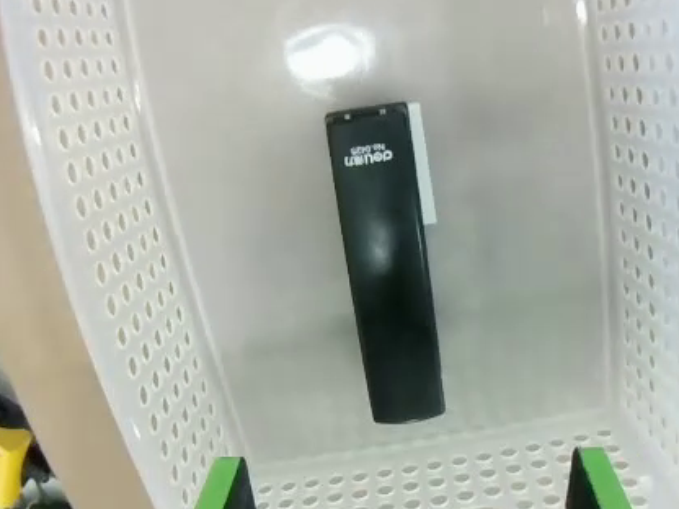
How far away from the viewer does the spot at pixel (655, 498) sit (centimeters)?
Seen from the camera, the spot at pixel (655, 498) lies at a depth of 20.6 centimeters.

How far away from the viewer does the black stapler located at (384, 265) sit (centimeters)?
Seen from the camera, the black stapler located at (384, 265) lies at a depth of 20.8 centimeters.

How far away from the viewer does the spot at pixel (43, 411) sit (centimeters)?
Seen from the camera, the spot at pixel (43, 411) lies at a depth of 28.9 centimeters.

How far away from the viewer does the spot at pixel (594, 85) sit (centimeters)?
Seen from the camera, the spot at pixel (594, 85) lies at a depth of 22.2 centimeters.

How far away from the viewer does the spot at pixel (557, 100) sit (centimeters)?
Seen from the camera, the spot at pixel (557, 100) lies at a depth of 22.6 centimeters.

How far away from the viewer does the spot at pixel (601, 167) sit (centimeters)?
Seen from the camera, the spot at pixel (601, 167) lies at a depth of 23.1 centimeters.

